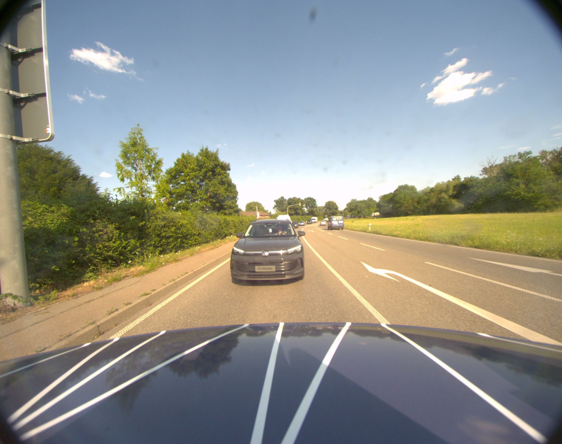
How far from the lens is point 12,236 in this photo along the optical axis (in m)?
3.49

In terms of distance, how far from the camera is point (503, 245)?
8.26m

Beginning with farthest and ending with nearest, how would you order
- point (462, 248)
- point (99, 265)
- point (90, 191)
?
point (90, 191)
point (462, 248)
point (99, 265)

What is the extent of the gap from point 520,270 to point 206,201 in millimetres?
25892

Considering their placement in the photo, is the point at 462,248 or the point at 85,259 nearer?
the point at 85,259

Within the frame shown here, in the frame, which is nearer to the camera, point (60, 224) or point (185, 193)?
point (60, 224)

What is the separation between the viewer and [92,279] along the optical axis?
5345 millimetres

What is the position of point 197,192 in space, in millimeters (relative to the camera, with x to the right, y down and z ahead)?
(-10160, -3753, 23616)

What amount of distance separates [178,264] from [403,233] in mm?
15940

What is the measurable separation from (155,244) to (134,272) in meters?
1.64

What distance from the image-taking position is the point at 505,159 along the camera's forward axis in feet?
147

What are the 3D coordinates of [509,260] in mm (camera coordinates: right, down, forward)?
(7957, 1285, 6900)

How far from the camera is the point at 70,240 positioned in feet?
16.0

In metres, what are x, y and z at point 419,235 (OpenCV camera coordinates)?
(9.18, 0.79, 13.24)

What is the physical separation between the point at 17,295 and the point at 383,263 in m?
9.16

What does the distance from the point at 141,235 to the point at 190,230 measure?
407cm

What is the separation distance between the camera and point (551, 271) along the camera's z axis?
5426 mm

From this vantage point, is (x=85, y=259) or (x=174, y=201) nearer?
(x=85, y=259)

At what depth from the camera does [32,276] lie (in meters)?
4.06

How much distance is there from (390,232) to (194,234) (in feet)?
51.5

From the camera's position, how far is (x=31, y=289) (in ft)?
13.6

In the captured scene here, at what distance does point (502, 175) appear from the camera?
45.0 meters

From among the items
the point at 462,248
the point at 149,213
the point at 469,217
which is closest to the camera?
the point at 149,213
